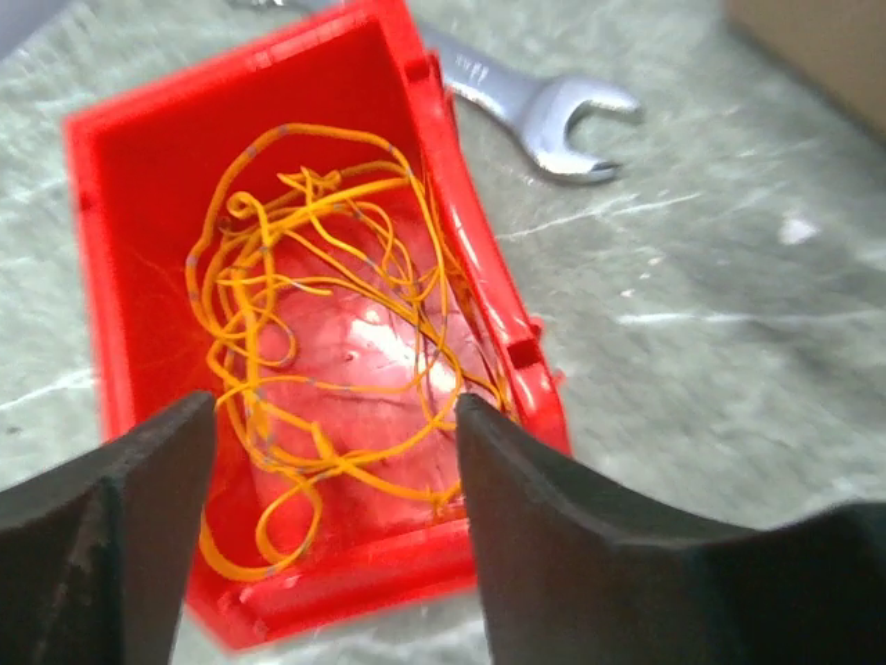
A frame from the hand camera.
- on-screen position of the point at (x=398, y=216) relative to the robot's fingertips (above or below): Above
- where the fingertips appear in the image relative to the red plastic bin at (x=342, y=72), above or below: Below
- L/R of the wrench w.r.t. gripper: Right
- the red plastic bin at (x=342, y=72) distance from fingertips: 116 mm
